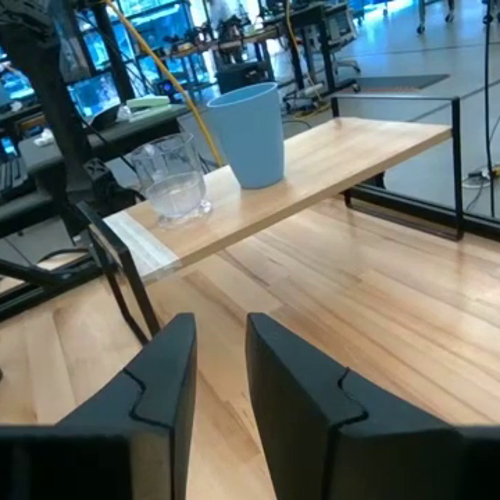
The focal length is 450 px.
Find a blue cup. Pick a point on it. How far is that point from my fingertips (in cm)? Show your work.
Where the fingertips would meet: pixel (228, 329), depth ≈ 10.9 cm
Blue cup: pixel (245, 110), depth ≈ 47.4 cm
Ahead = object depth - fingertip depth = 47.4 - 10.9 = 36.5 cm
Right of the fingertips ≈ 5.3 cm
Down from the fingertips ≈ -16.8 cm
Straight-line distance = sqrt(ahead^2 + right^2 + down^2) = sqrt(36.5^2 + 5.3^2 + (-16.8)^2) = 40.5 cm
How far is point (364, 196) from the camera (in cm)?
72.5
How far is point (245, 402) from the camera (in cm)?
44.5
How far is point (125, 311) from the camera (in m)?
0.647
